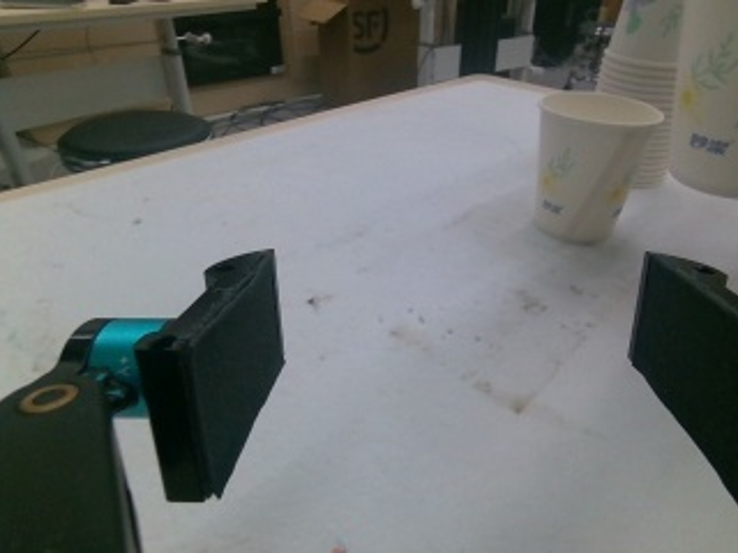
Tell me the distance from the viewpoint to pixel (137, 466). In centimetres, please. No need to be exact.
Looks like 19 cm.

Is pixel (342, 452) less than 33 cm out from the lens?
Yep.

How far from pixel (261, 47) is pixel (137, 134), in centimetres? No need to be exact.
~176 cm

